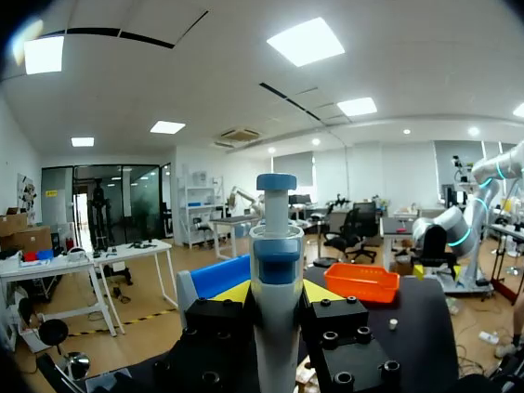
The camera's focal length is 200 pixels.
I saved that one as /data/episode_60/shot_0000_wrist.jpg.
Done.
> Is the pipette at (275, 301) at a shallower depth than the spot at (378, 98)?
yep
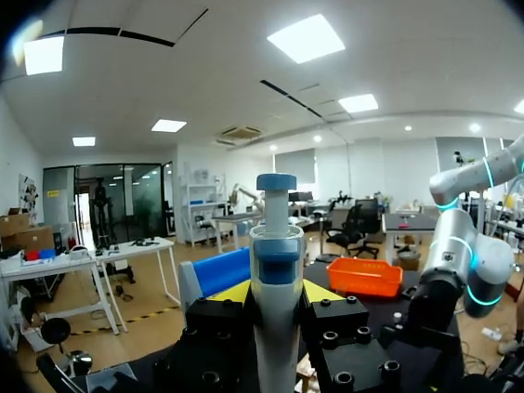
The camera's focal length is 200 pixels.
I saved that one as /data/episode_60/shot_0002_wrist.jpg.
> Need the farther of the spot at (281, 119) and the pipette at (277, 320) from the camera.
spot at (281, 119)
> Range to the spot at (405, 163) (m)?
4.09
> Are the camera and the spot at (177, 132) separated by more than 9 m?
nope
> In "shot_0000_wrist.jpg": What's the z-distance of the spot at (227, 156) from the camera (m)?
5.77
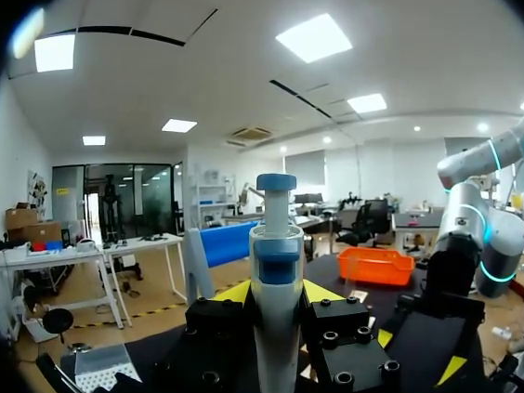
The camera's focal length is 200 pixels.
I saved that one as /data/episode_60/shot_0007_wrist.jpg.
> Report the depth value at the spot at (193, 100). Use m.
2.69
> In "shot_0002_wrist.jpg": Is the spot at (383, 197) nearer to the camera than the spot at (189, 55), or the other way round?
spot at (189, 55)
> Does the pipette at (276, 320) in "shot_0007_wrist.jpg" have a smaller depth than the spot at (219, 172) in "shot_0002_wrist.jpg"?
yep
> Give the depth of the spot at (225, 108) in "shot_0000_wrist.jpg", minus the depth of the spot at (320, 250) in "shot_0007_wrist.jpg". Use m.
-0.48
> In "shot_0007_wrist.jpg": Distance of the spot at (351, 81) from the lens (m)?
2.19
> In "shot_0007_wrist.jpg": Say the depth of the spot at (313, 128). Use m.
4.25
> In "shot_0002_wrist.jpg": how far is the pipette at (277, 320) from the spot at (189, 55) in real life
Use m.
2.31
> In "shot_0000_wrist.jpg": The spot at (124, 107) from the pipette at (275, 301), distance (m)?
3.37
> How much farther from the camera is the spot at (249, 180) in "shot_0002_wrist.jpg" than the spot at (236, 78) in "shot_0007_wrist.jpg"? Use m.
4.06
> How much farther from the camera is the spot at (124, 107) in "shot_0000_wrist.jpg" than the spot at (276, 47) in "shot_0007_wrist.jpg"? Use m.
0.61
